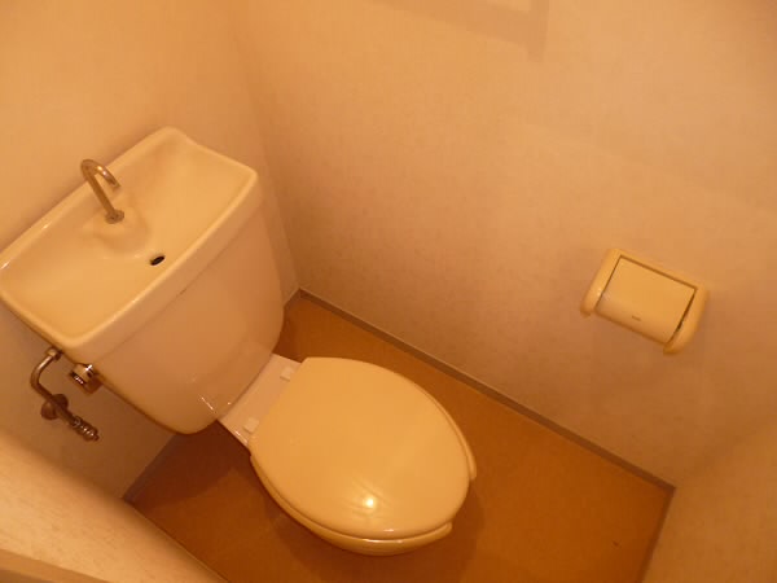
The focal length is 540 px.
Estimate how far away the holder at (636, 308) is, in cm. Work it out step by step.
Endpoints: (593, 278), (698, 326)
Real size ≈ 19.9 cm
Size in the image = √((698 − 593)² + (326 − 278)²) = 115 px
Depth = focal length × real size / size in the image = 540 × 19.9 / 115 = 93.4 cm
